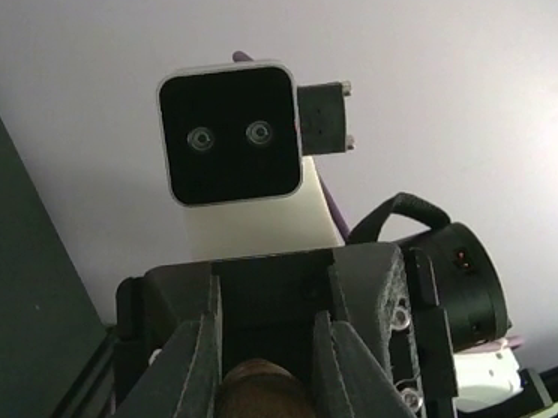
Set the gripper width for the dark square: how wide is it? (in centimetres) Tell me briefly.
About 4.0 centimetres across.

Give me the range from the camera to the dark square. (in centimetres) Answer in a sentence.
The dark square sits about 18.1 centimetres away.

